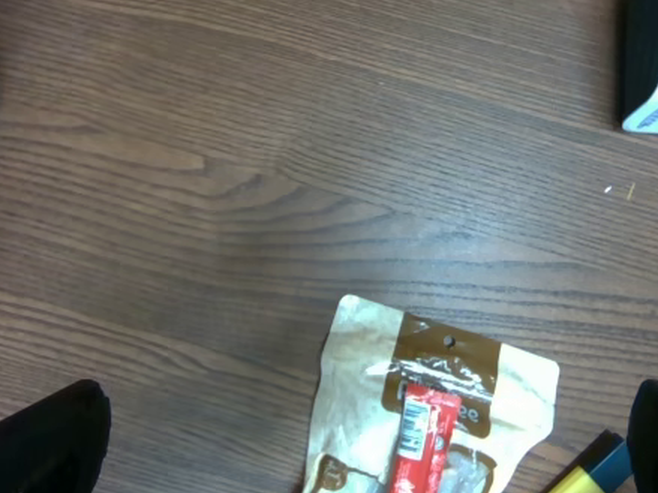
<question>Closer to the jaws, the highlighter or is it the snack bag at x=391, y=349?</question>
<answer>snack bag</answer>
